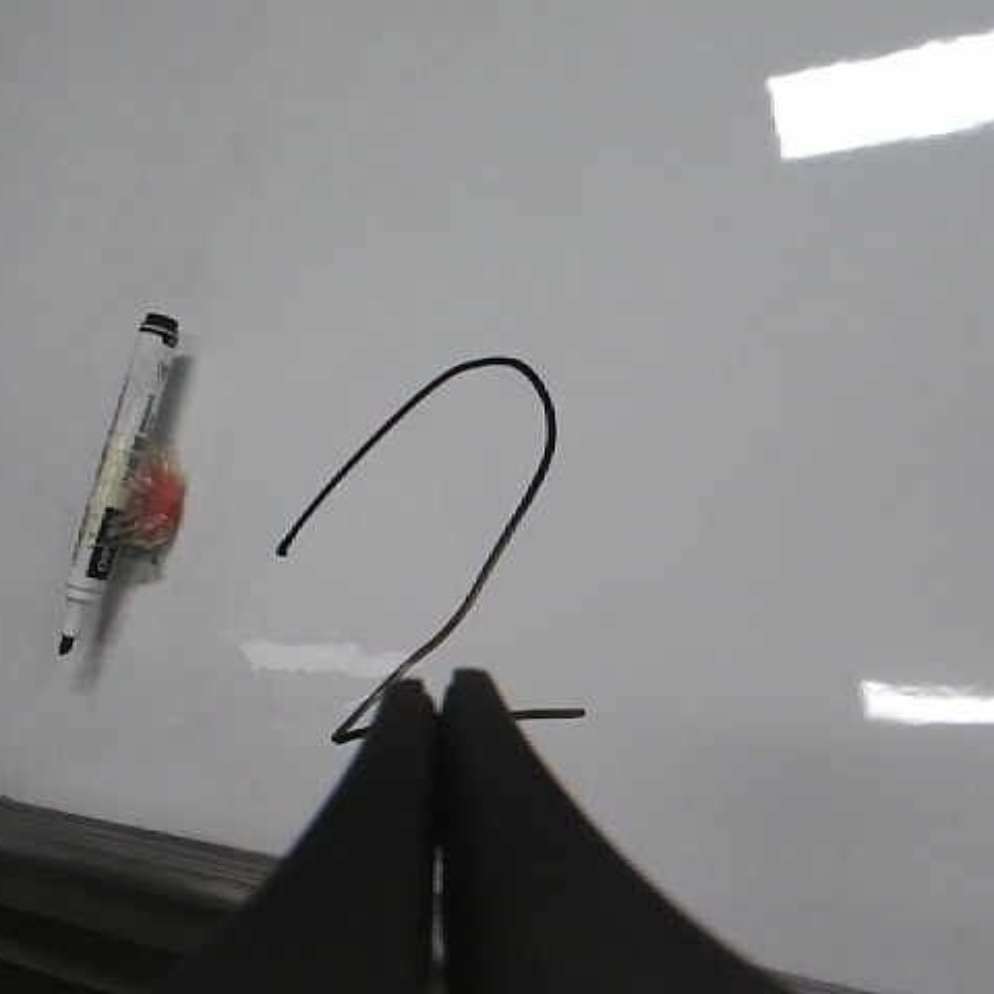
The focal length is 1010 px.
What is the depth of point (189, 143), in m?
0.451
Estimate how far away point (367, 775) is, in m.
0.090
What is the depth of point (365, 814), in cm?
8.3
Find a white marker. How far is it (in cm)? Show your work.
Location: (158, 332)
Edge pixels: (65, 652), (163, 316)
Size in pixels = sqrt((163 - 65)^2 + (652 - 316)^2) = 350 px
Actual size ≈ 13.5 cm
Depth = focal length * actual size / size in pixels = 1010 * 13.5 / 350 = 39.0 cm
